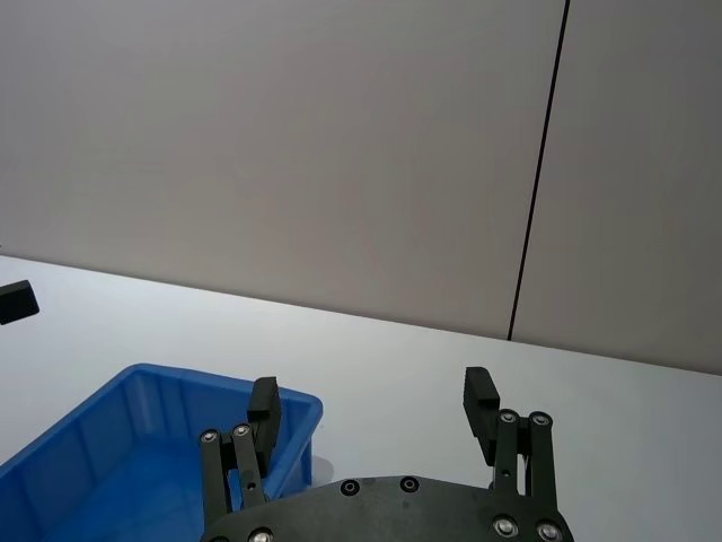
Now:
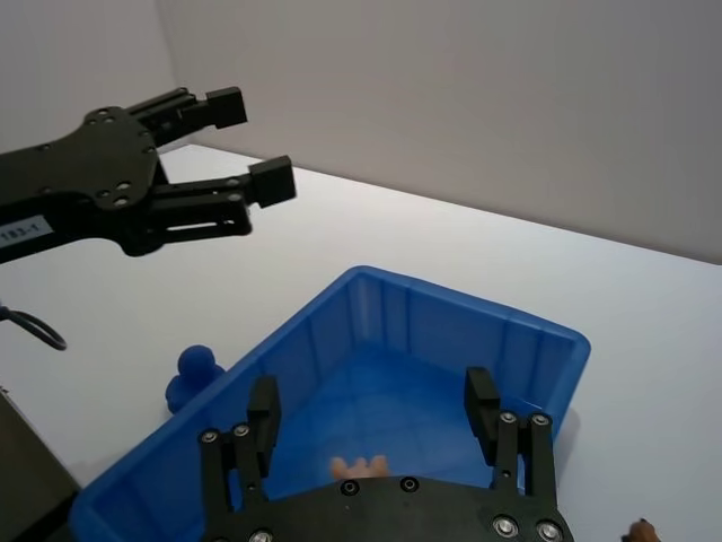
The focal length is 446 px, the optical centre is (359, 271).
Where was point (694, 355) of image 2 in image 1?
[419, 400]
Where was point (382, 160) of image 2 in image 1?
[177, 261]
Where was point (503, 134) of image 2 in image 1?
[278, 237]
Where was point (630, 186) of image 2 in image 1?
[375, 274]
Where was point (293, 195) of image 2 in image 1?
[37, 311]
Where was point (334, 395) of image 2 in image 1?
[111, 494]
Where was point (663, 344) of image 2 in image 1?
[400, 396]
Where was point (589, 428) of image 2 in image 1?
[340, 474]
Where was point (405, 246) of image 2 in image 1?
[196, 340]
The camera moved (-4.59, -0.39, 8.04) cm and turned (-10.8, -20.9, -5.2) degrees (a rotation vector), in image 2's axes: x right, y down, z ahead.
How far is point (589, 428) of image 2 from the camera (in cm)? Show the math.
Match in image 1: (340, 474)
Lens distortion: small
Without the rotation = (340, 474) rotated by (10.8, 20.9, 5.2) degrees = (489, 390)
Disparity in x = 489 − 589 = -100 px
Pixels from centre = 489 − 359 = 130 px
Depth = (focal length × move right − pixels from centre × move ahead) ÷ disparity = (446 × (-4.59) − 130 × 8.04) ÷ (-100) = (-2047.14 − 1045.2) ÷ (-100) = -3092.34 ÷ (-100) = 30.9 cm
